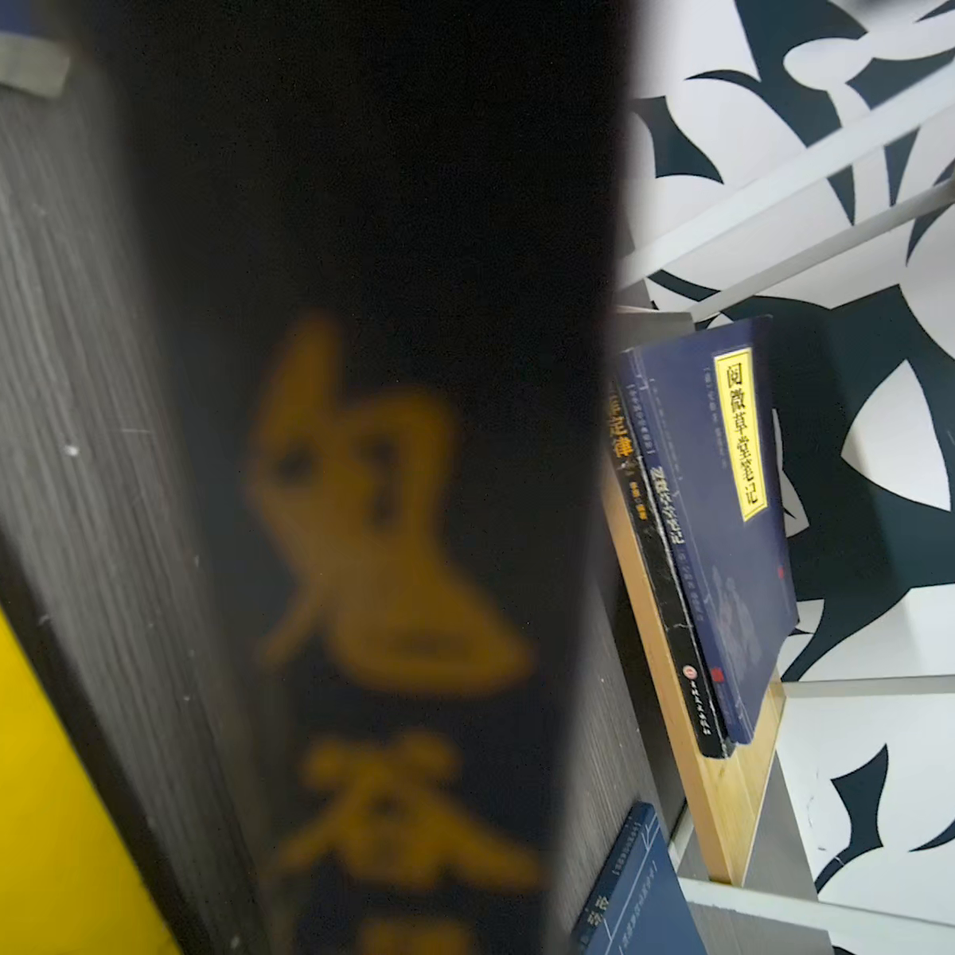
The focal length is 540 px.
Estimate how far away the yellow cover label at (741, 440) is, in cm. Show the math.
Real span ≈ 9.3 cm
Opposite edges: (732, 351), (750, 518)
Apparent span = √((750 - 732)² + (518 - 351)²) = 168 px
Distance = focal length · real span / apparent span = 540 · 9.3 / 168 = 29.9 cm
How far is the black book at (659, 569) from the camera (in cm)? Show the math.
Real span ≈ 16.7 cm
Opposite edges: (607, 407), (720, 758)
Apparent span = √((720 - 607)² + (758 - 407)²) = 369 px
Distance = focal length · real span / apparent span = 540 · 16.7 / 369 = 24.4 cm
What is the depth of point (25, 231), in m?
0.13
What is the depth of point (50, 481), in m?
0.12
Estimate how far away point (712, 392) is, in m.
0.30
